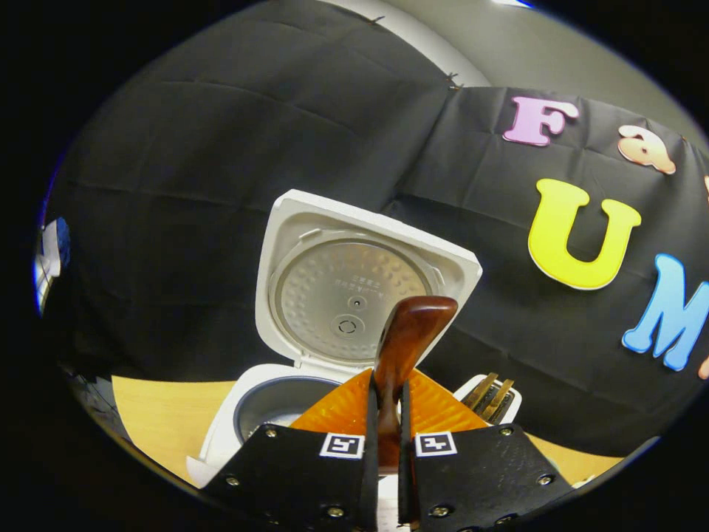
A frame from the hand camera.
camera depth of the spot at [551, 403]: 38.5 cm
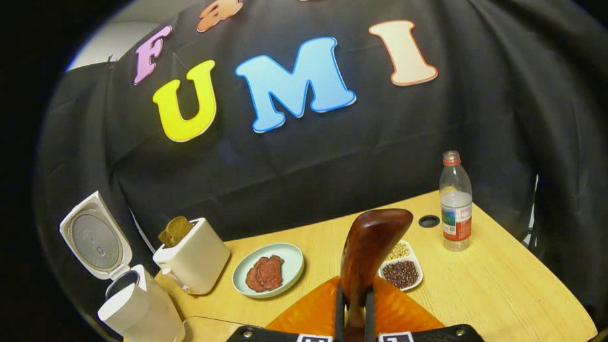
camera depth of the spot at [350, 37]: 57.6 cm
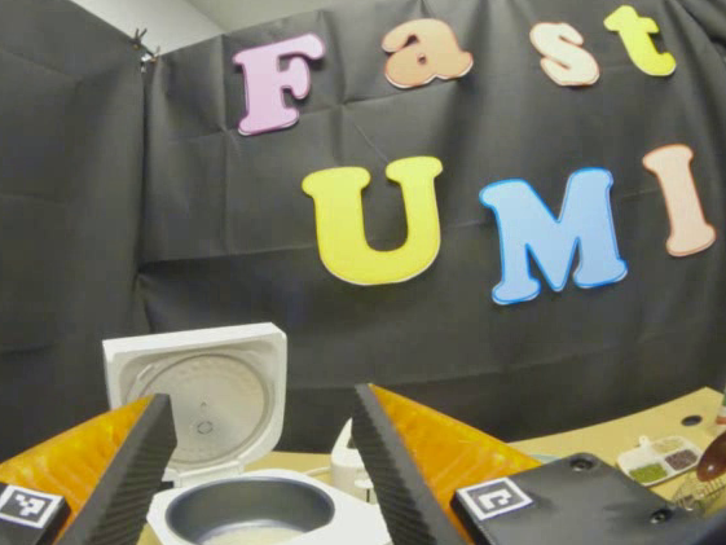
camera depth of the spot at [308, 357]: 100.3 cm
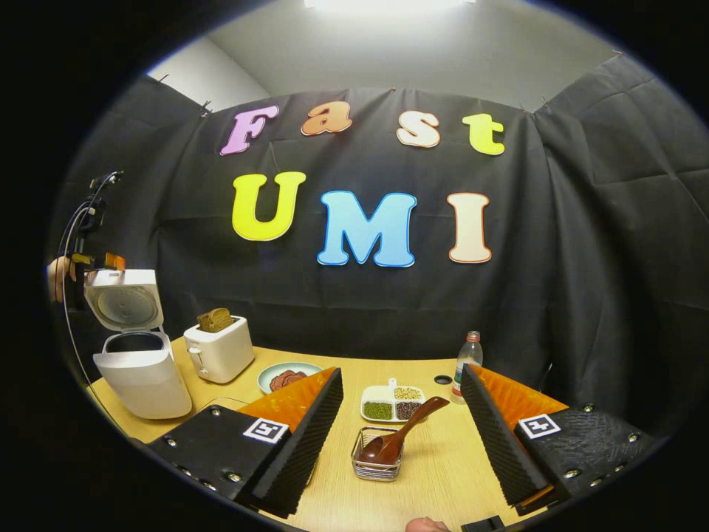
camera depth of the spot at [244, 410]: 8.1 cm
